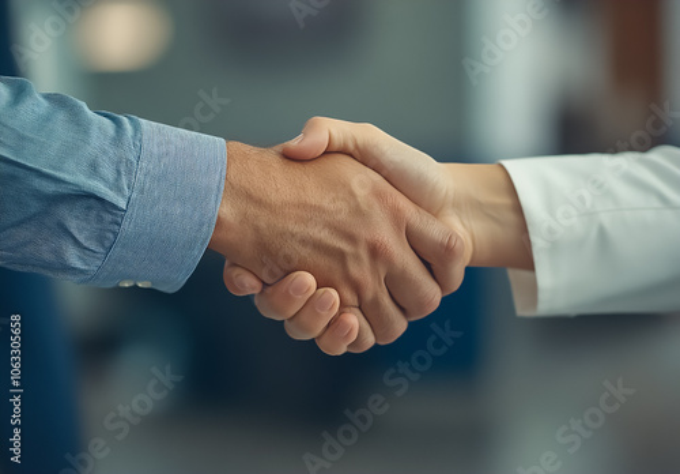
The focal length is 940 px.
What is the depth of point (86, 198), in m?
0.508
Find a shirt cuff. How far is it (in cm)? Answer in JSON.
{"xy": [167, 210], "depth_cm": 52.9}
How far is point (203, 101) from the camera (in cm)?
66.7
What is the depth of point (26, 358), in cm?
66.9
